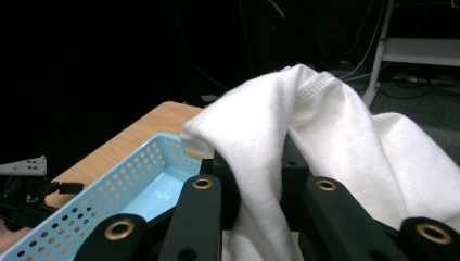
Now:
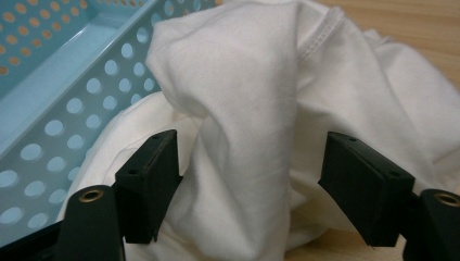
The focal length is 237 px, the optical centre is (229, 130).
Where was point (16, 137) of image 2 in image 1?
out of view
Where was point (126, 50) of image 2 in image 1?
hidden
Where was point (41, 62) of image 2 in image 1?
[133, 199]
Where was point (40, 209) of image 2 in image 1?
out of view
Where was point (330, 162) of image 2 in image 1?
on the gripper
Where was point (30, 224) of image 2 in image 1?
out of view
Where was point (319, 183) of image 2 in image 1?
out of view
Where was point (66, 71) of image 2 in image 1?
[148, 208]
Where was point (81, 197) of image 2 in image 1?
on the gripper
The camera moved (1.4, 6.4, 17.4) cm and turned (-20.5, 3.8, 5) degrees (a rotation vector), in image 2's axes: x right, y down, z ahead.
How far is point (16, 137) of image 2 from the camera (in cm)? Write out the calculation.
In image 1: out of view, so can't triangulate
Depth by eye ≈ 10.7 cm
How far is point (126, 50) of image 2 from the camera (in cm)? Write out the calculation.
In image 1: hidden, so can't triangulate
Depth by eye ≈ 14.3 cm
